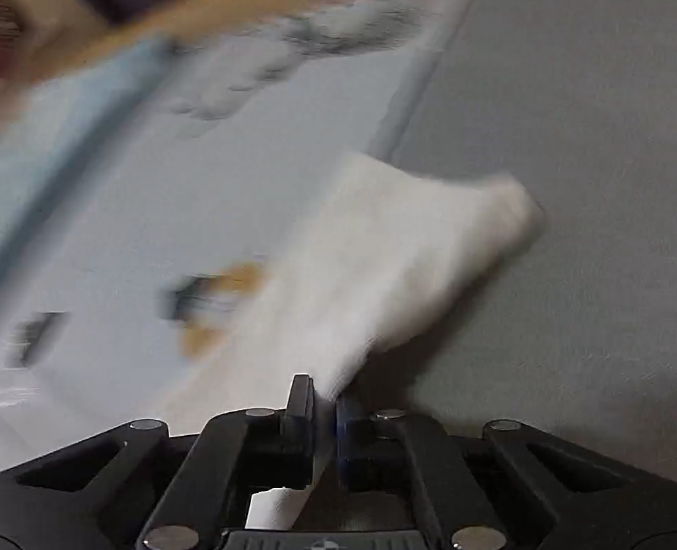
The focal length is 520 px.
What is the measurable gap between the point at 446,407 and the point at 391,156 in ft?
0.446

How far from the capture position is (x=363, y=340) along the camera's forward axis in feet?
0.473

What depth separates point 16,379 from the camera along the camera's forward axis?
0.312m

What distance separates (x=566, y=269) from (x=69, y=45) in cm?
127.2

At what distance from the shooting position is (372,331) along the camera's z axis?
145mm

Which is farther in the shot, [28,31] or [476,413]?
[28,31]

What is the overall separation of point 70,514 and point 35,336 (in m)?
0.333

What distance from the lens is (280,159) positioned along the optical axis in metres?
0.302

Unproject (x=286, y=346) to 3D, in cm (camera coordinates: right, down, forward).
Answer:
(-1.6, 2.2, 16.1)

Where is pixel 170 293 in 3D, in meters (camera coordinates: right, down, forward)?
(-0.092, 0.010, 0.275)

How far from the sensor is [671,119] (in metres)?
0.178

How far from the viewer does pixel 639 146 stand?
0.180 m

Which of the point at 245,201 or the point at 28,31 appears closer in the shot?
the point at 245,201

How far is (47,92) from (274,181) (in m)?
0.624

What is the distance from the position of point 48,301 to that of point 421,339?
0.310 meters

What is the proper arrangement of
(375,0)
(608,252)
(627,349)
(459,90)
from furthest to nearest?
(375,0) → (459,90) → (608,252) → (627,349)

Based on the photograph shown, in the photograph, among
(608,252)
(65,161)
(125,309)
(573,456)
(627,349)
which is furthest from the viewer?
(65,161)

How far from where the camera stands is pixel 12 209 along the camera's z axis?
20.40 inches

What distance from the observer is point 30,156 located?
60.5 cm

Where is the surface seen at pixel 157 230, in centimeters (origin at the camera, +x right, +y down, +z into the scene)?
(-11.8, -2.9, 32.7)

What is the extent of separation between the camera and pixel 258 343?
169 mm
